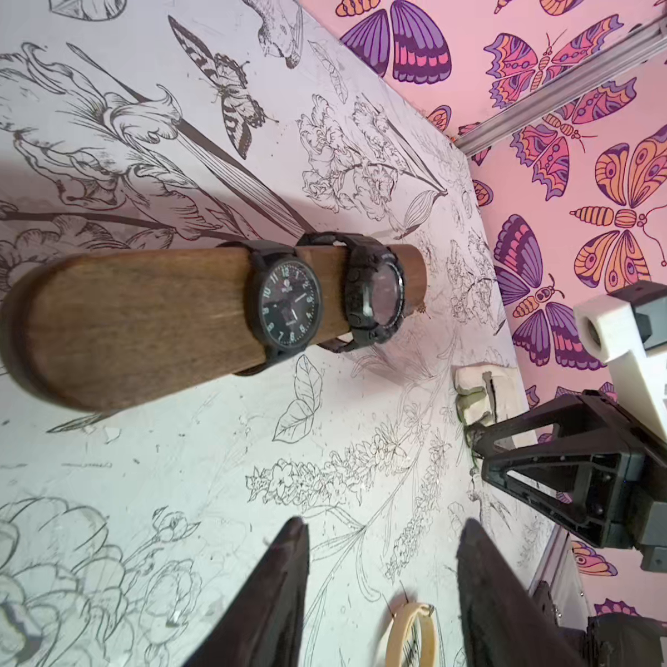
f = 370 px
offset from gripper axis to the watch at (376, 272) (centimetres; positive means right and up): [-0.6, 1.8]
forward distance from the gripper tips along the tool axis to the watch at (376, 272) (centimetres): 14.0
